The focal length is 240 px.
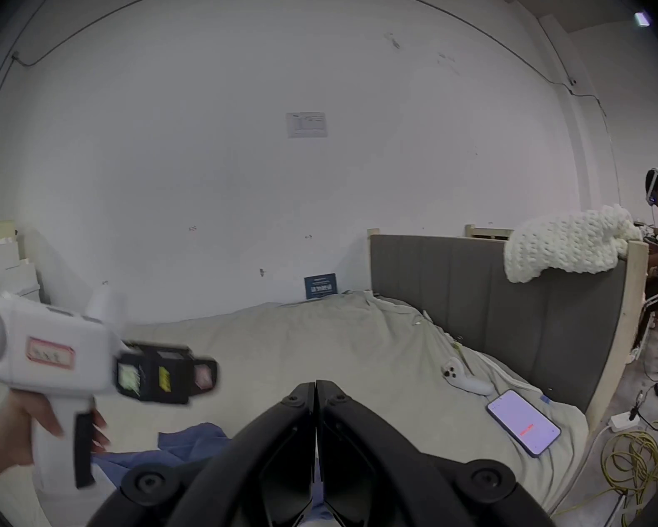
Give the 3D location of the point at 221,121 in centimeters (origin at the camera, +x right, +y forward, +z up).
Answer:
(-57.2, 106.0, 78.4)

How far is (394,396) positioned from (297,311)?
0.672m

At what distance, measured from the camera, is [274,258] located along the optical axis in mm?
1231

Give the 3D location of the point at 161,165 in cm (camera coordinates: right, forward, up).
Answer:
(-88.7, 100.3, 54.7)

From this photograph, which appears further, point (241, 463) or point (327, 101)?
point (327, 101)

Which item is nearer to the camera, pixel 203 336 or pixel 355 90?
pixel 203 336

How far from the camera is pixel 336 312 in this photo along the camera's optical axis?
972 millimetres

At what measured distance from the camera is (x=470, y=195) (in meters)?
1.524

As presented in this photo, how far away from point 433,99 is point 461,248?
1.454 meters

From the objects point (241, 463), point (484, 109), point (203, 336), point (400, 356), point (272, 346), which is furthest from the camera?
point (484, 109)

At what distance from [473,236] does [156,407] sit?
1.913 m

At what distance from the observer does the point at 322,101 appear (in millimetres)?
1191

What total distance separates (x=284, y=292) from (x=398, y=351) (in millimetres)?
788

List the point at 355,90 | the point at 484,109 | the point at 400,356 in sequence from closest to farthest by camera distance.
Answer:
1. the point at 400,356
2. the point at 355,90
3. the point at 484,109

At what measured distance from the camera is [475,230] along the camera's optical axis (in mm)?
1483

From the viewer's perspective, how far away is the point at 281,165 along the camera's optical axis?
1.184 m

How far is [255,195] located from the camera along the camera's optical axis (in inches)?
46.01

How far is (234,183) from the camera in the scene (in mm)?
1132

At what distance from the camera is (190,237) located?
110.0 cm

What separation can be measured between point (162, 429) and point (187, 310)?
896mm

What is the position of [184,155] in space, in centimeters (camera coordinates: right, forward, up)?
(-75.7, 103.3, 59.4)

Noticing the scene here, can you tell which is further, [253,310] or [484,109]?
[484,109]

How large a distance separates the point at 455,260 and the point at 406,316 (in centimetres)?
28.9
